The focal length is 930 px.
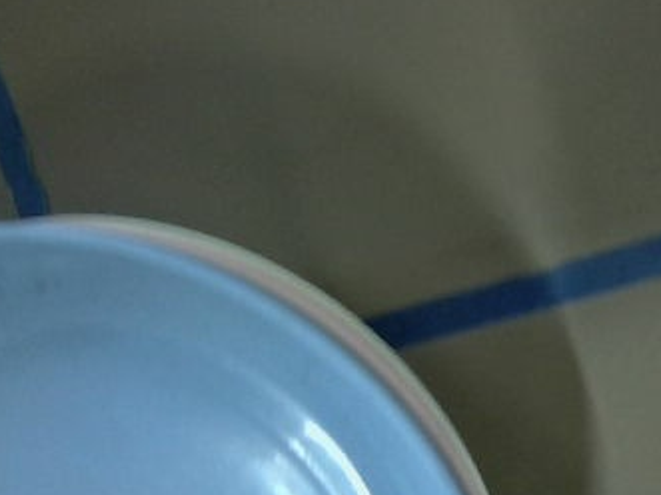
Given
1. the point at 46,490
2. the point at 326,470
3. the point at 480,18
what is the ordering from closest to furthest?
1. the point at 480,18
2. the point at 326,470
3. the point at 46,490

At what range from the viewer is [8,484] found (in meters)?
0.263

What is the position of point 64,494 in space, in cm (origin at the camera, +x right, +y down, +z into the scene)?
(-7.2, 6.7, 26.0)

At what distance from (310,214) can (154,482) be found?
8.5 centimetres

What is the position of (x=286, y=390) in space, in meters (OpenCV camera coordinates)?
(-0.011, 0.036, 0.236)

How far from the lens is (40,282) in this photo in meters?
0.234

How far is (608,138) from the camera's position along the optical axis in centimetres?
21.2

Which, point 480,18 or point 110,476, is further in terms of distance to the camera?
point 110,476

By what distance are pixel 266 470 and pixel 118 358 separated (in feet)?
0.156

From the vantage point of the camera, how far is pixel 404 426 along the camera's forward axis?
0.207 metres

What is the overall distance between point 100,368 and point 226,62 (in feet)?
0.278

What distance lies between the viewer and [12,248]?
0.226m

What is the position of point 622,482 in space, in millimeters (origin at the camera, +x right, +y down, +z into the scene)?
(73, 59, 225)

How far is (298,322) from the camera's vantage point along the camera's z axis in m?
0.214

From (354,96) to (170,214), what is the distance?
5.7cm

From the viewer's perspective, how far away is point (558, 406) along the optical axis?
0.226 m

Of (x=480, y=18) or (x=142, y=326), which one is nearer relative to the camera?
(x=480, y=18)

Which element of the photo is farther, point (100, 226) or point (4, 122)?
point (4, 122)

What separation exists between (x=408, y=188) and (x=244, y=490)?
0.091 metres

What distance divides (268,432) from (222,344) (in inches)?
1.04

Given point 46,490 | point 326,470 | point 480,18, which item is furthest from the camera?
point 46,490

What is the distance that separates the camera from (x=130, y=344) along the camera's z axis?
242mm

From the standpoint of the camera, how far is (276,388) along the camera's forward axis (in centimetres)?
23.7
